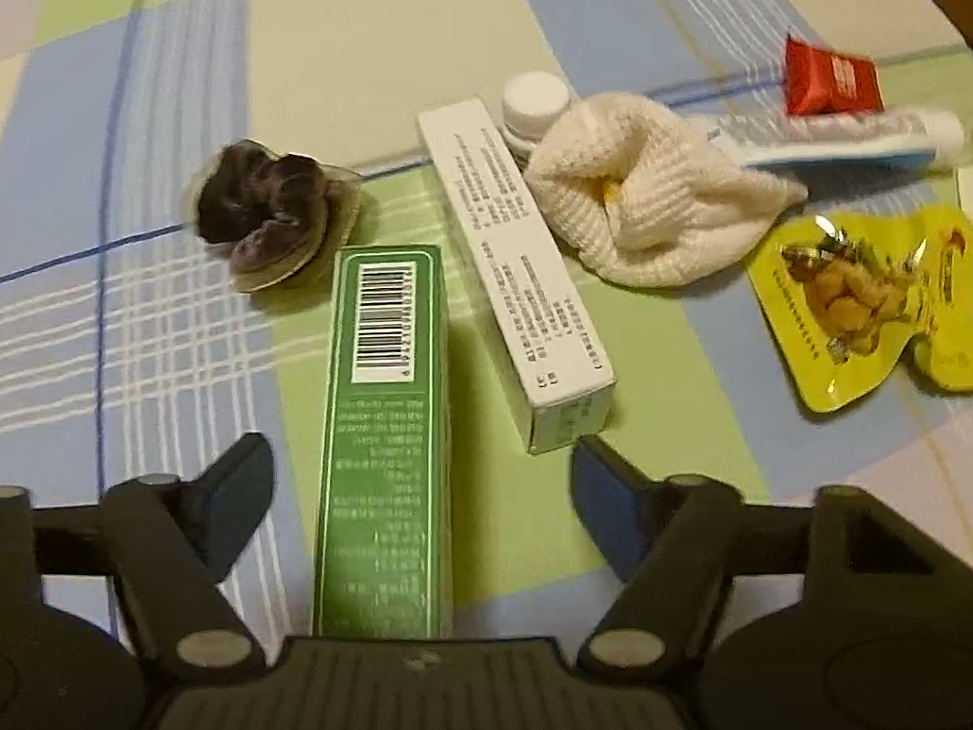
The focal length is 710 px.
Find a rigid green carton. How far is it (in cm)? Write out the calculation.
Position in the image: (389, 434)
Endpoints: (323, 441), (450, 441)
Size in pixels = 450 - 323 = 127 px
Real size ≈ 3.2 cm
Depth = focal length × real size / size in pixels = 710 × 3.2 / 127 = 17.9 cm
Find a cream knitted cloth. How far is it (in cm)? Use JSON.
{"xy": [649, 198], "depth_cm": 22.0}
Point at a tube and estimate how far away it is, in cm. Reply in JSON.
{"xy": [828, 139], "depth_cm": 24.4}
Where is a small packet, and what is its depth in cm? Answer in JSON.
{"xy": [833, 87], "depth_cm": 26.7}
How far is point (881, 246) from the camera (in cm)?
23.2
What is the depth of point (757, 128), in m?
0.255
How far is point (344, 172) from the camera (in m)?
0.279
